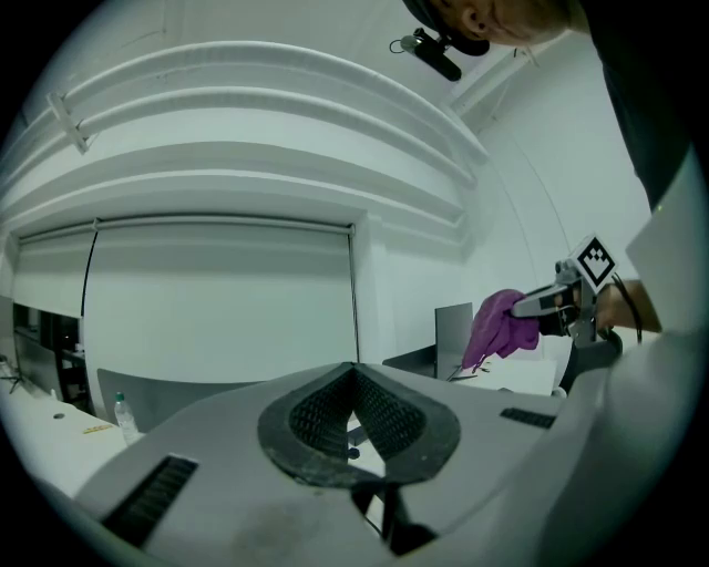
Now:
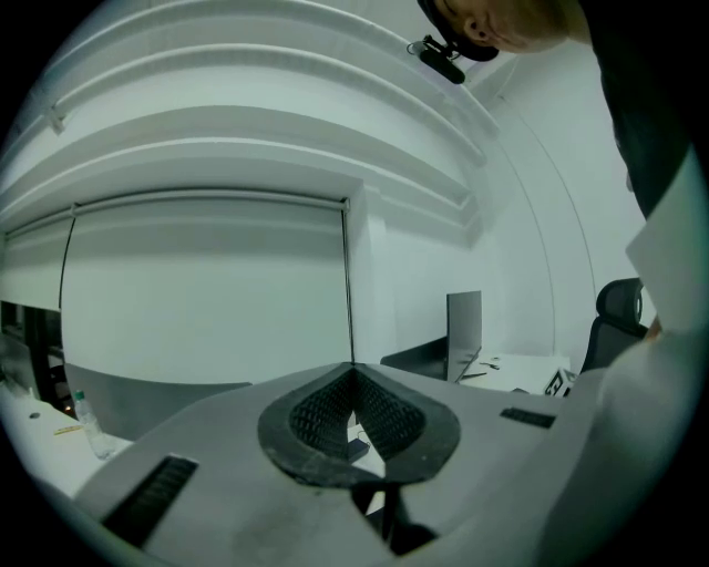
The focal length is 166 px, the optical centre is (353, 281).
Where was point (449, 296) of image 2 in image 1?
[437, 310]
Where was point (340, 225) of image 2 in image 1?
[347, 247]
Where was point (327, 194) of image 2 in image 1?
[334, 221]
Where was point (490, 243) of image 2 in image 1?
[482, 258]
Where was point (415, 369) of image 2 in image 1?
[415, 370]
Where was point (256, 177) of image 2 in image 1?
[274, 207]
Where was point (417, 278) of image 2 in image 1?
[413, 293]
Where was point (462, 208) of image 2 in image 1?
[457, 226]
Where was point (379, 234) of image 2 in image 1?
[381, 256]
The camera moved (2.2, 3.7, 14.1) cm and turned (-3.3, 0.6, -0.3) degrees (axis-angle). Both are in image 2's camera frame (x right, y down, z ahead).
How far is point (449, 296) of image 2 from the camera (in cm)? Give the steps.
In image 1: (437, 310)
Lens distortion: too large to triangulate
Estimated depth: about 50.4 cm
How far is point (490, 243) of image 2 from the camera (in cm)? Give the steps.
In image 1: (482, 258)
Lens distortion: too large to triangulate
Estimated depth: about 108.6 cm
